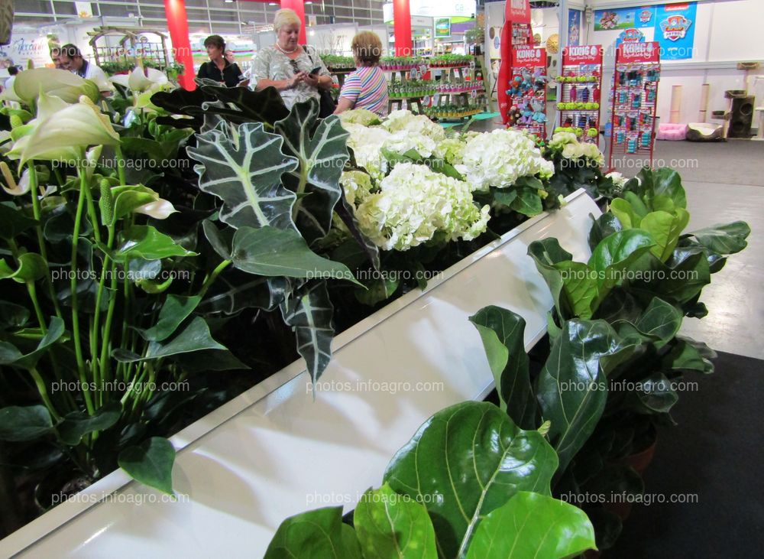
**Find the distance between the alocasia leaf at pixel (314, 167) and the camera. [feet] Digits only.**
4.7

